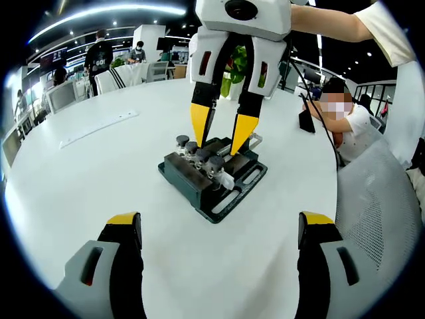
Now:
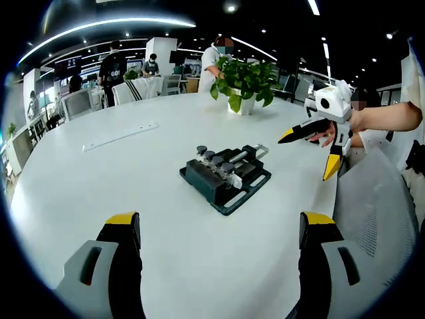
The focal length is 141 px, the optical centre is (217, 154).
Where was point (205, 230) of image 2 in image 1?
[190, 243]
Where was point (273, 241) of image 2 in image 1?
[272, 252]
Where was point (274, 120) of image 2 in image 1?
[266, 106]
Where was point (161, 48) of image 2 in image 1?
[149, 35]
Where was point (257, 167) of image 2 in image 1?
[251, 160]
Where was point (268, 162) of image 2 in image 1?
[263, 153]
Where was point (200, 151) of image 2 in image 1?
[180, 143]
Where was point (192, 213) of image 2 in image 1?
[173, 221]
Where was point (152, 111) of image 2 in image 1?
[134, 98]
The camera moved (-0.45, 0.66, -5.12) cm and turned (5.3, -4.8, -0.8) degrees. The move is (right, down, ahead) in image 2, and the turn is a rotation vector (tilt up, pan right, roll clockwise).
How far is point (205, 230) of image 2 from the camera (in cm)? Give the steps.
In image 1: (190, 243)
Lens distortion: too large to triangulate
Depth by eye ≈ 18.4 cm
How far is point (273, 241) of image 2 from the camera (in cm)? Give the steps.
In image 1: (272, 252)
Lens distortion: too large to triangulate
Depth by eye ≈ 17.0 cm
